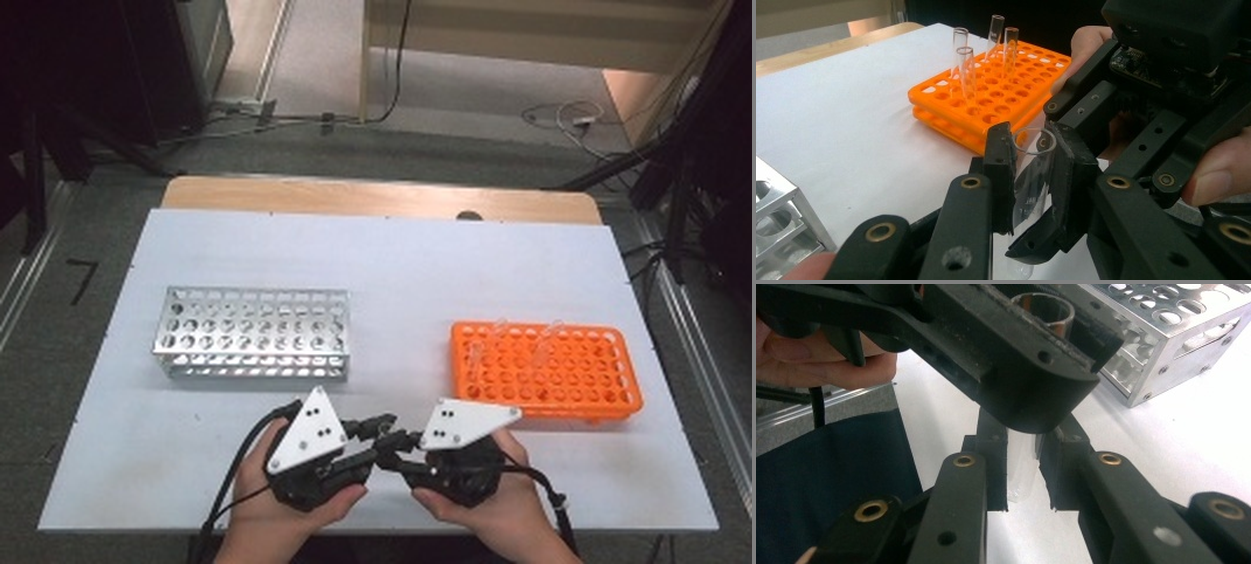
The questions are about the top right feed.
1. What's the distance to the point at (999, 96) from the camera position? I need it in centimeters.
Somewhere near 30.8 centimeters.
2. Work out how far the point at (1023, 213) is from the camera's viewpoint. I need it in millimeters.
97 millimeters or so.
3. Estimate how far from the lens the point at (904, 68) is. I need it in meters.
Approximately 0.425 meters.
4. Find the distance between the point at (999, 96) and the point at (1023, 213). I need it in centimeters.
Around 22.6 centimeters, point to point.
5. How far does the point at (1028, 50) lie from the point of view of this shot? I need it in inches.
Estimated at 16.2 inches.
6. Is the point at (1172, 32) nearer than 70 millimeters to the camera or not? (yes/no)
No
